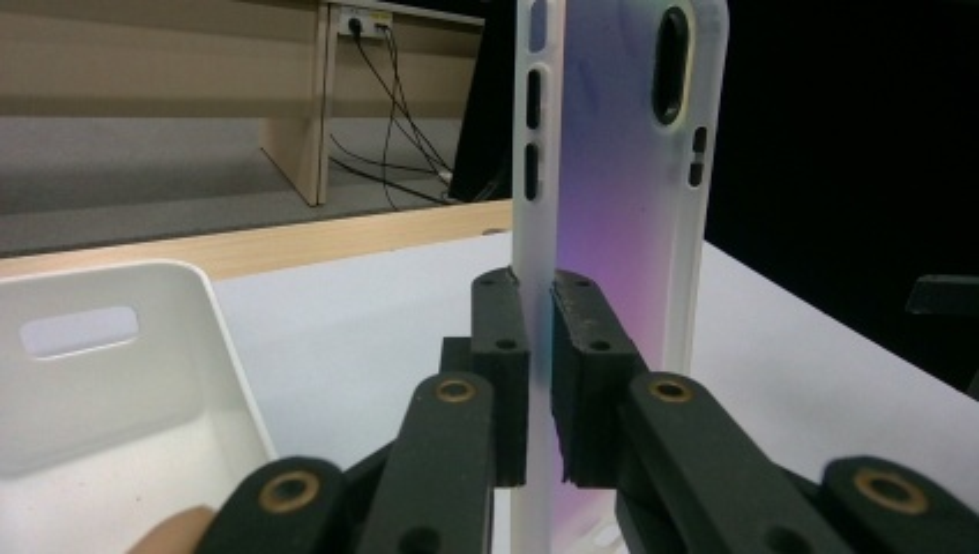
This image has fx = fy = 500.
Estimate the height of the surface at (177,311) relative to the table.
around 69 millimetres

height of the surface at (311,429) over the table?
around 0 millimetres

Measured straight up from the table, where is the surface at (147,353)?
around 46 millimetres

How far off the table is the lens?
around 243 millimetres

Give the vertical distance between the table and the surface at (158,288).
around 82 millimetres

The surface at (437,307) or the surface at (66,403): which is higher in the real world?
the surface at (66,403)

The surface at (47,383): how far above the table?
around 41 millimetres

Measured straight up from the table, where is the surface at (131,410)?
around 16 millimetres

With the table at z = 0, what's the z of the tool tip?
around 179 millimetres

